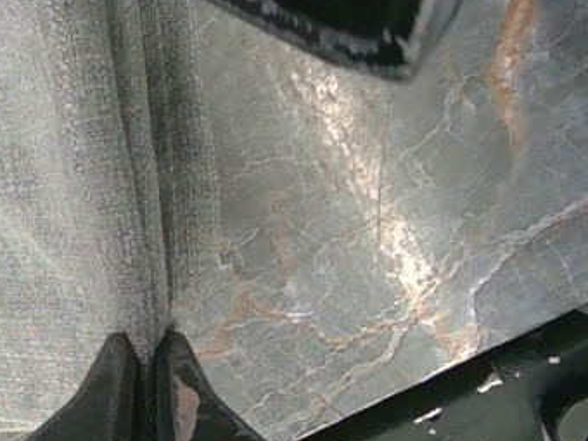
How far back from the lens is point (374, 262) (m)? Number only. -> 0.210
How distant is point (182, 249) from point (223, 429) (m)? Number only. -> 0.108
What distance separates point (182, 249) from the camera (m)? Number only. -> 0.199
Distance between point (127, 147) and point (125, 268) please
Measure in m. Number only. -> 0.028
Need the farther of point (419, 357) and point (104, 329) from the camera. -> point (419, 357)
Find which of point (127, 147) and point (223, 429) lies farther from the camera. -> point (127, 147)
